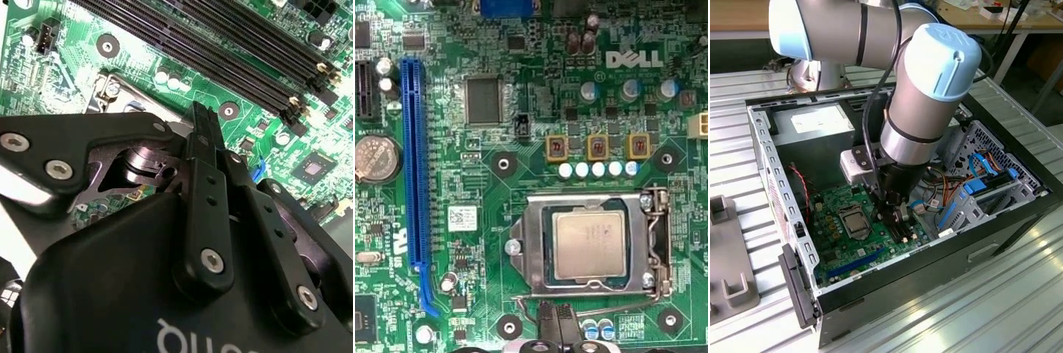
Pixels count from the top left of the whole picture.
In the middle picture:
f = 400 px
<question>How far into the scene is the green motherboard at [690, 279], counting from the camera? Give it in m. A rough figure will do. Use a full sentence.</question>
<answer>Measured from the camera, the green motherboard at [690, 279] is 0.19 metres away.</answer>
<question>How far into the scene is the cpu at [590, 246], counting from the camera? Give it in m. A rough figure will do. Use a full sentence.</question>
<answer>Measured from the camera, the cpu at [590, 246] is 0.18 metres away.</answer>
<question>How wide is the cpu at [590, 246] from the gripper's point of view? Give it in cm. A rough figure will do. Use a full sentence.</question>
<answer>The real width of the cpu at [590, 246] is roughly 3 centimetres.</answer>
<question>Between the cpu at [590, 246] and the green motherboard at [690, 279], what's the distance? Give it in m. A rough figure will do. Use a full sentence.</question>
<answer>Measured point to point, the cpu at [590, 246] and the green motherboard at [690, 279] are 0.05 metres apart.</answer>
